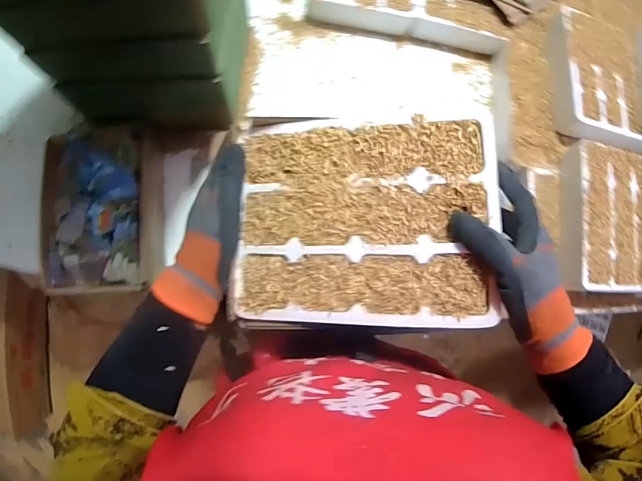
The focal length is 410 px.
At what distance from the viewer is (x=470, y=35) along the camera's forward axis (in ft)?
2.133

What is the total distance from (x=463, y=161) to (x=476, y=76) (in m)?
0.491

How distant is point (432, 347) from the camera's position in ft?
4.763

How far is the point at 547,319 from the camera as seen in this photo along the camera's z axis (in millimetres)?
272

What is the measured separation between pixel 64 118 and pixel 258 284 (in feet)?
1.688

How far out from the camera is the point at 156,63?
0.437 m

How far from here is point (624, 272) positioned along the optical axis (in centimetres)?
53.8

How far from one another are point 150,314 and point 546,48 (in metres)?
0.780

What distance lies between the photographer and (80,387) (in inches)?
11.47

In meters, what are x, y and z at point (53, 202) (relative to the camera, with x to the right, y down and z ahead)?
(-0.427, -0.049, 0.550)

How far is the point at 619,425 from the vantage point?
24.8cm

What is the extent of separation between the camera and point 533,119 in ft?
1.993

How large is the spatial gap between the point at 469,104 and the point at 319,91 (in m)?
0.275

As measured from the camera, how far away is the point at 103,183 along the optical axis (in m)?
0.526

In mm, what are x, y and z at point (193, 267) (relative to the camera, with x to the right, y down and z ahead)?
(-109, 23, 340)

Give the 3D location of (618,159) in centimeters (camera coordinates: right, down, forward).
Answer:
(49.3, -13.1, 55.1)
